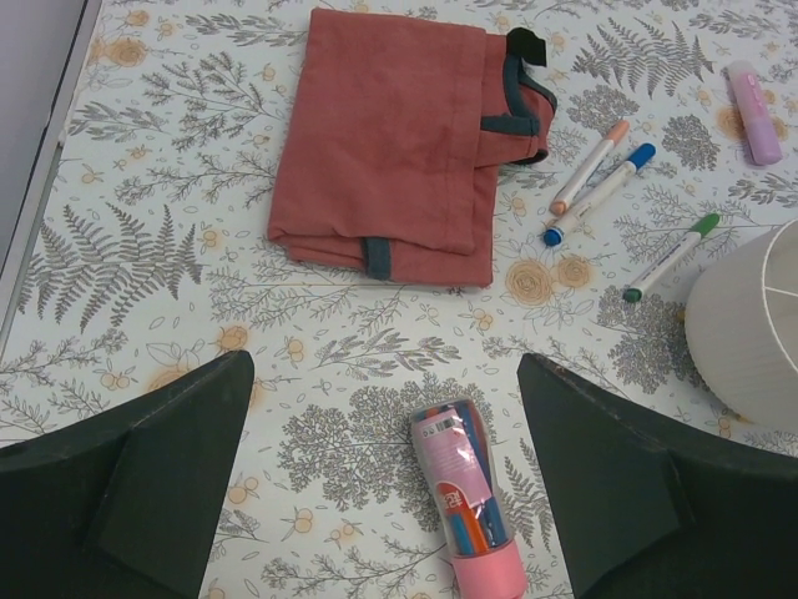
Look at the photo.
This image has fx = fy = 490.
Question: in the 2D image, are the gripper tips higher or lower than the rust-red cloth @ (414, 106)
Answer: In the 2D image, the gripper tips appear lower than the rust-red cloth @ (414, 106).

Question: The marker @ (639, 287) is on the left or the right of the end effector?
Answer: Right, judging by the image.

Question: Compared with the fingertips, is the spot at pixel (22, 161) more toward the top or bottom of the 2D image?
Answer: The spot at pixel (22, 161) is nearer the top of the 2D image than the fingertips.

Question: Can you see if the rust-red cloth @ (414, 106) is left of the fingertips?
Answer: No

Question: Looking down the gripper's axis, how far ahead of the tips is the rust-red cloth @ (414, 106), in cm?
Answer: 29.2cm in the pointing direction.

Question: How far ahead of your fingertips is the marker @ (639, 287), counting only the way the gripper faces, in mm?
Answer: The marker @ (639, 287): 182mm.

